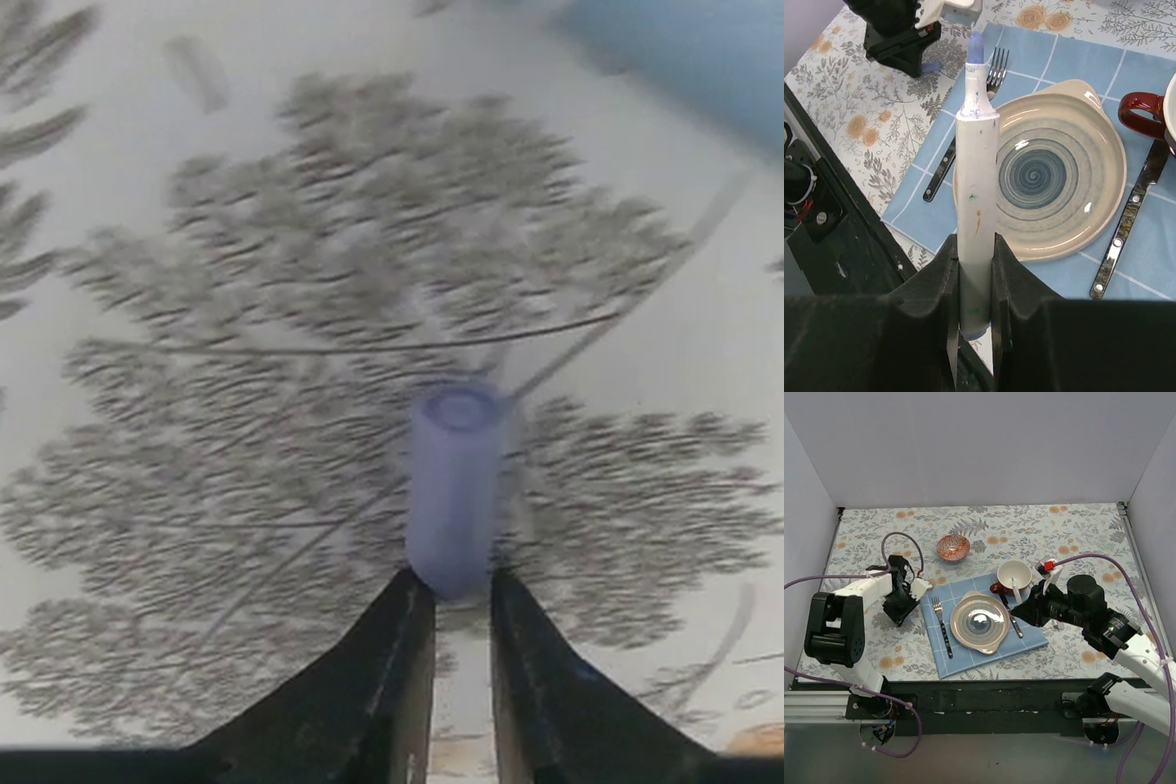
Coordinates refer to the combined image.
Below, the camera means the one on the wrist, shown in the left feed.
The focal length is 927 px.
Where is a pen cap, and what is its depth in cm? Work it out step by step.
Location: (458, 484)
Endpoints: (407, 485), (501, 494)
Size in pixels = √((501 − 407)² + (494 − 485)²) = 94 px
Actual size ≈ 1.3 cm
Depth = focal length × actual size ÷ size in pixels = 927 × 1.3 ÷ 94 = 12.8 cm
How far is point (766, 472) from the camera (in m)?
0.130
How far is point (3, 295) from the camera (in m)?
0.111
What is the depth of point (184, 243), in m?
0.106
